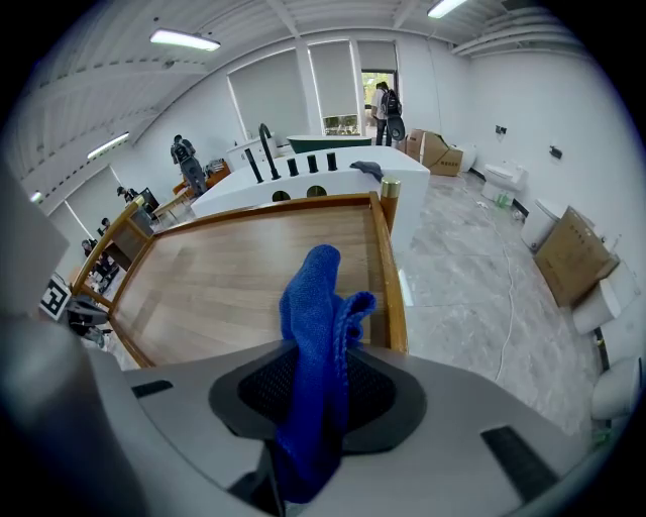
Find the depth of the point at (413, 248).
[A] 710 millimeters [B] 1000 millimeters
[B]
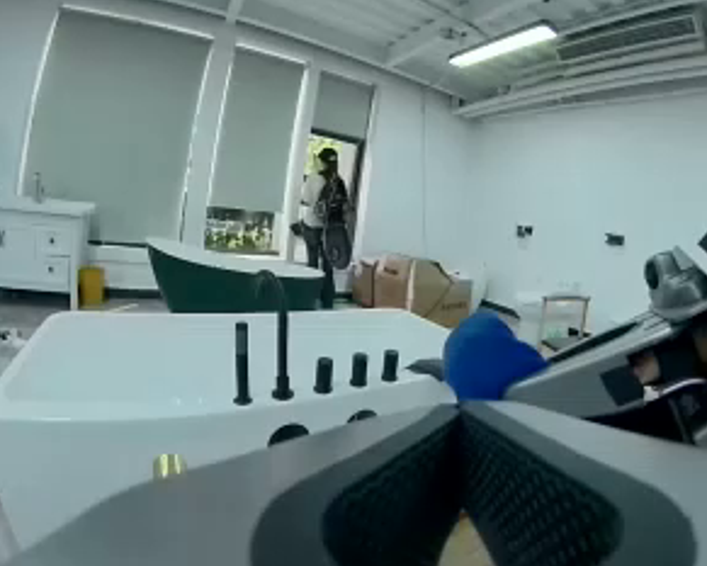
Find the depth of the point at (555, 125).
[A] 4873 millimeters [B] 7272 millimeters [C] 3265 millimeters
[C]
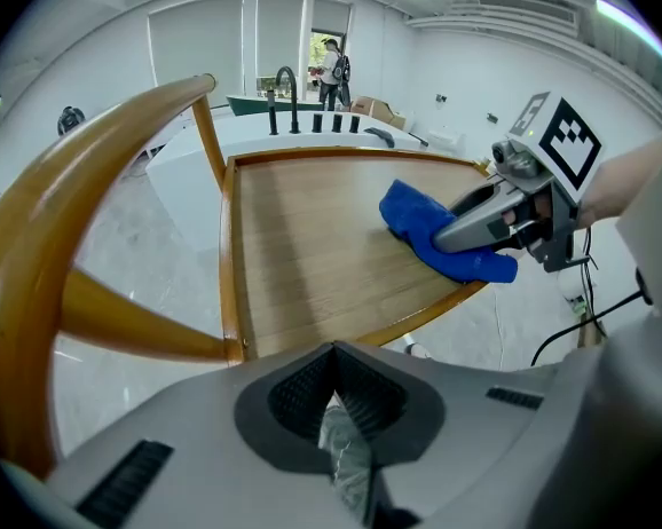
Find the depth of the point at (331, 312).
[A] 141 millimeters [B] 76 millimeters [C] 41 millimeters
[A]
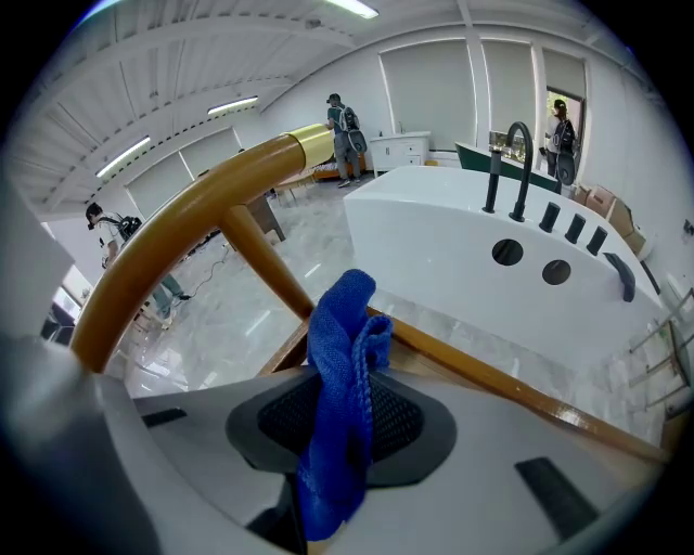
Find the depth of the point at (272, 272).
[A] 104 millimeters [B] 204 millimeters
[A]
